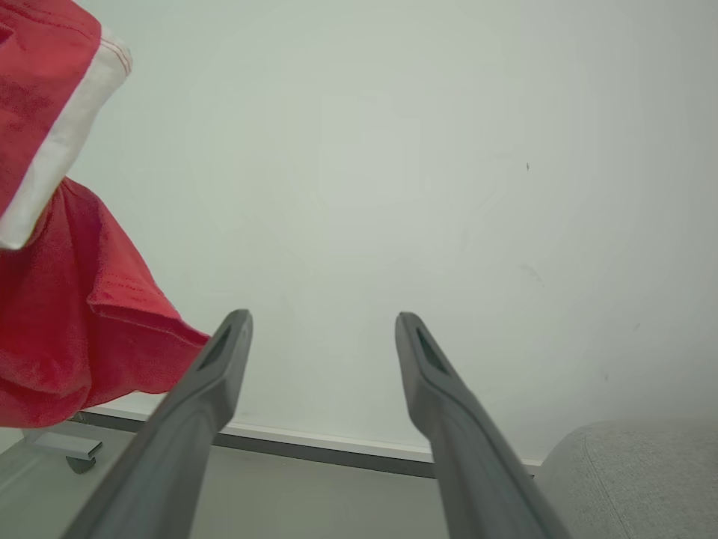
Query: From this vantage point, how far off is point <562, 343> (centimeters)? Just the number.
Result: 61.4
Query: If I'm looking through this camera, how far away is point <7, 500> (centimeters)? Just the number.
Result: 64.1
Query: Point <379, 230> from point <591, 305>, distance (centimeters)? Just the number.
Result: 35.2
